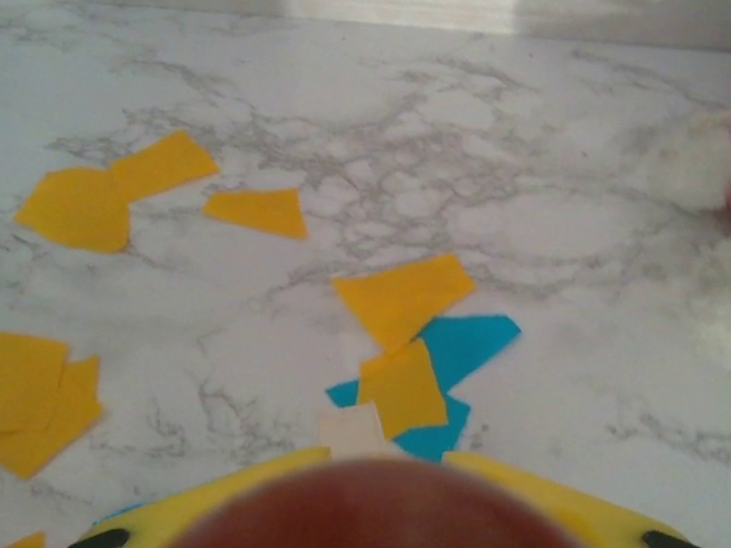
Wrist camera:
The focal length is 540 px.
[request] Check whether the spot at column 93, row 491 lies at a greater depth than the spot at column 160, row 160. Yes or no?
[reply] no
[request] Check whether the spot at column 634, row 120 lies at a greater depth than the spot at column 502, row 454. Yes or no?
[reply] yes
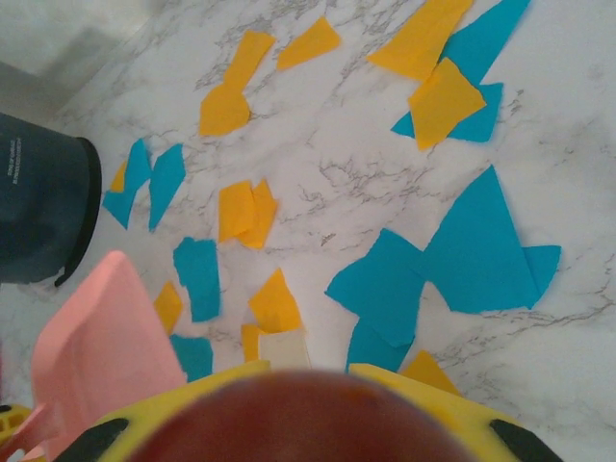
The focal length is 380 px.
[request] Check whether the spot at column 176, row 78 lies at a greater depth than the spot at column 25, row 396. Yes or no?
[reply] no
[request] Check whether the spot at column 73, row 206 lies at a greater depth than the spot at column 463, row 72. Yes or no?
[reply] yes
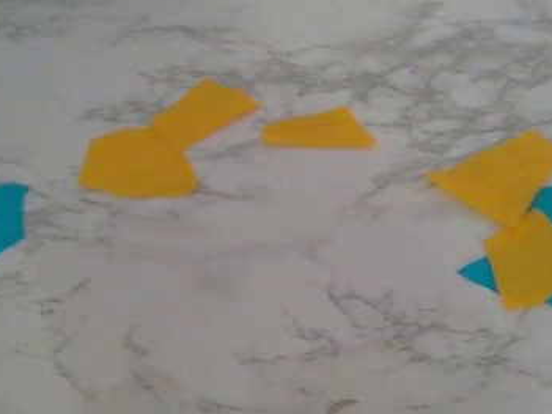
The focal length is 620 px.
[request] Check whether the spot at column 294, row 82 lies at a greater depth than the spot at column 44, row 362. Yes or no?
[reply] yes
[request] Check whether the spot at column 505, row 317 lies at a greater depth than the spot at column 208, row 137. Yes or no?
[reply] no
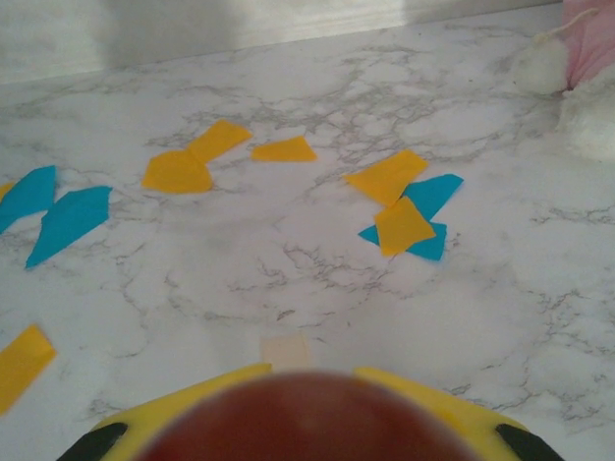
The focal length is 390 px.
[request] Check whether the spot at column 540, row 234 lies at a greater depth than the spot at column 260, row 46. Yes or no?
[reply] no
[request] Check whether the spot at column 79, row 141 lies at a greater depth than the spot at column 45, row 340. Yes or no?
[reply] yes
